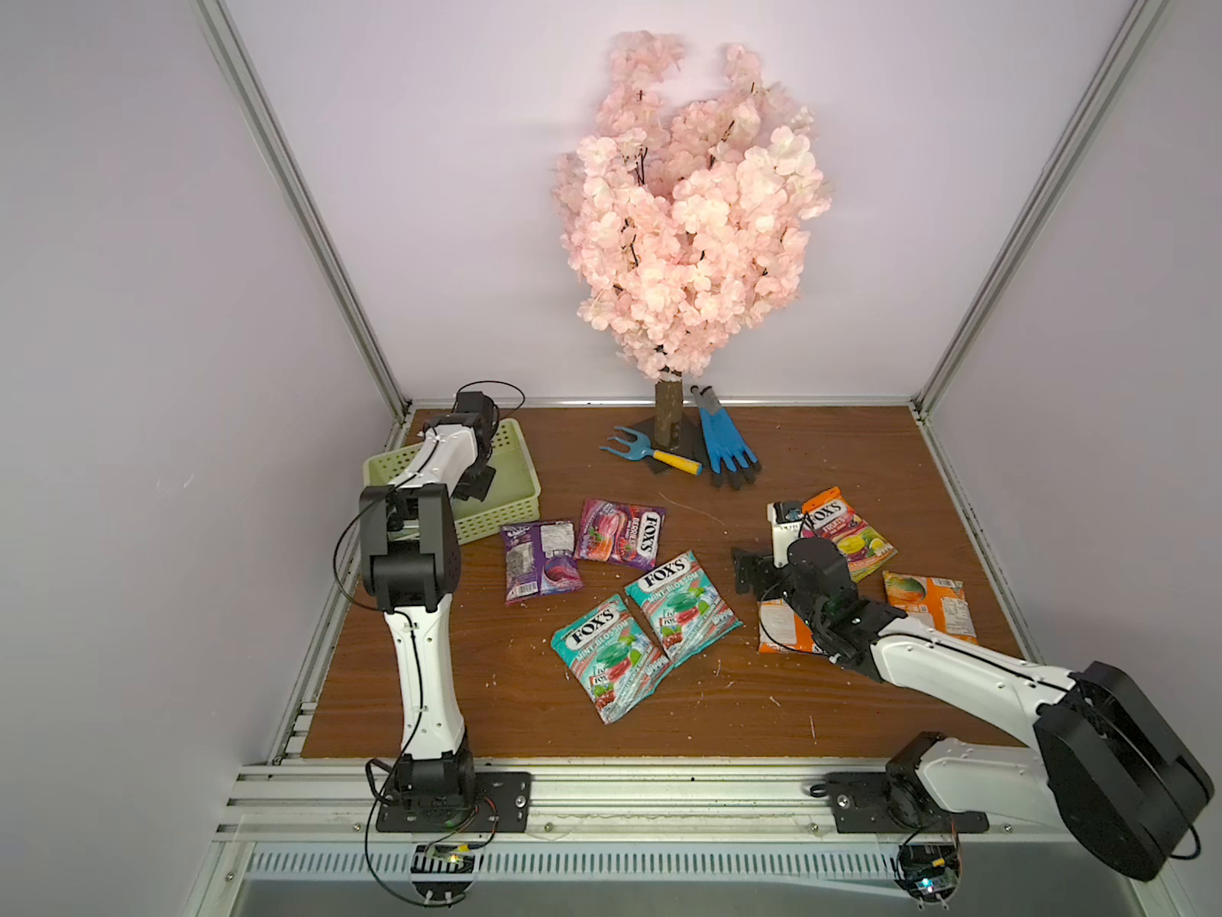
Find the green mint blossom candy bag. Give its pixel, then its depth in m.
(683, 610), 0.908 m
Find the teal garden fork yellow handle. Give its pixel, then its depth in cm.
(636, 452), 114.1 cm
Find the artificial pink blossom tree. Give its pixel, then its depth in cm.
(690, 205), 66.2 cm
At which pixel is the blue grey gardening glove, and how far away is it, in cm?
(726, 454), 111.7 cm
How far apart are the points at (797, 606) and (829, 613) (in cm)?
6.8
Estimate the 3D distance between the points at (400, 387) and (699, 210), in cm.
84.7
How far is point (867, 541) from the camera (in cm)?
99.1
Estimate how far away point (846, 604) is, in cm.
66.9
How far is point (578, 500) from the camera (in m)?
1.06
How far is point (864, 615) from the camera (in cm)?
65.4
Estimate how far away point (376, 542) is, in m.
0.60
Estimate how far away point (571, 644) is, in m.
0.87
